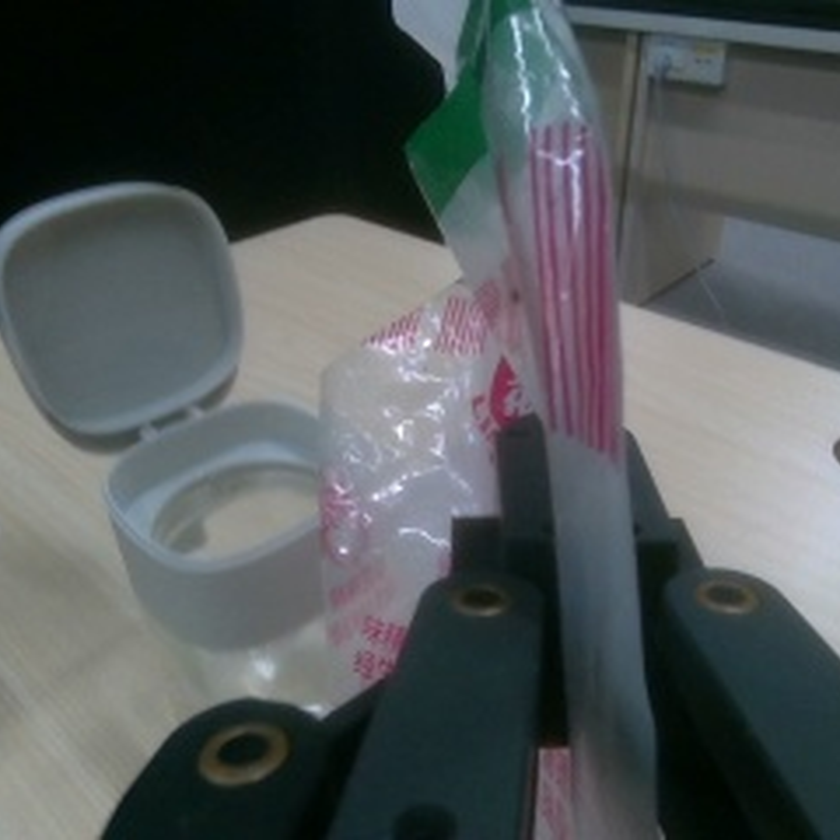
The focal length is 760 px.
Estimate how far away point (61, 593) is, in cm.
33.2
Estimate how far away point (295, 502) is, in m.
0.388
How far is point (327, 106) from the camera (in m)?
1.151
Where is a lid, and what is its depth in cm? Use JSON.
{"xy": [113, 295], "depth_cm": 23.9}
